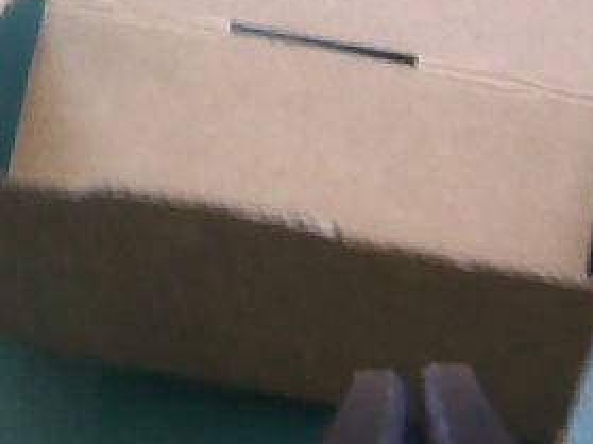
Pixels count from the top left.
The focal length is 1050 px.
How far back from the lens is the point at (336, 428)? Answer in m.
0.102
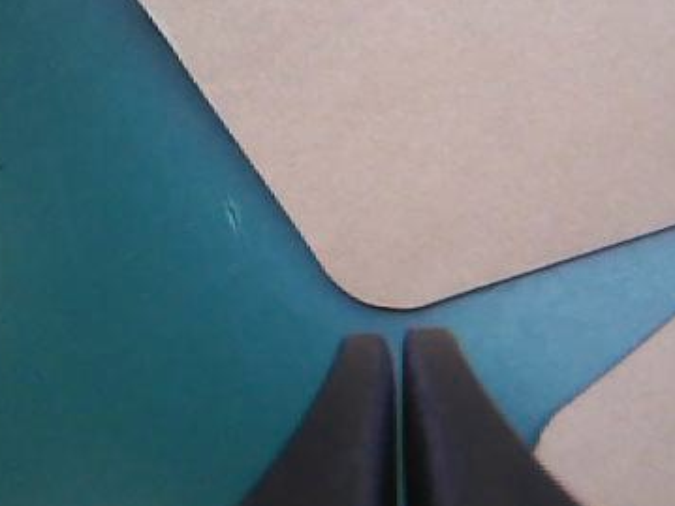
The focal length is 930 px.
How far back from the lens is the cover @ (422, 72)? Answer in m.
0.210
